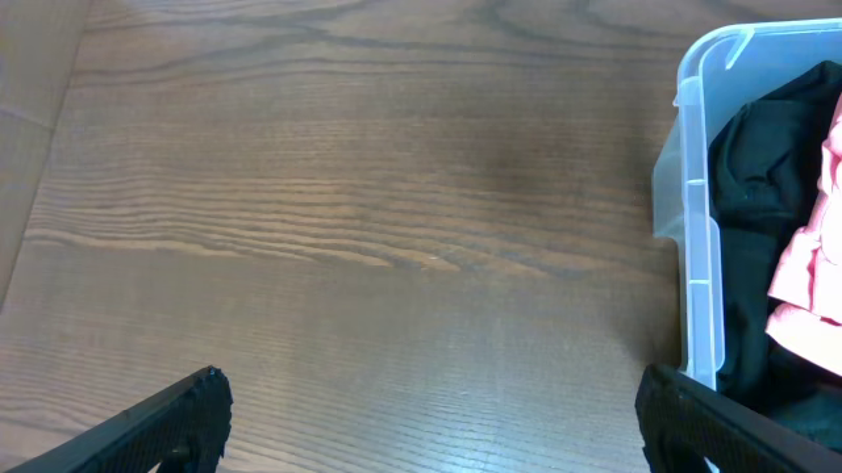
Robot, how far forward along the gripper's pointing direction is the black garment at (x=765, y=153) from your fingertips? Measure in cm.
17.7 cm
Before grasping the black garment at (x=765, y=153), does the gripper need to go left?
no
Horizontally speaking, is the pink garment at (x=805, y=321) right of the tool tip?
yes
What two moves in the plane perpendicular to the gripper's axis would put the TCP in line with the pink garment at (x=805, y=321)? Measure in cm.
right: 20.5 cm, then down: 6.8 cm
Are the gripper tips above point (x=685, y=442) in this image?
yes
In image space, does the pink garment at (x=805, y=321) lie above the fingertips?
yes
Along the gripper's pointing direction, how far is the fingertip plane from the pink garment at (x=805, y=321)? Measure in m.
0.114 m
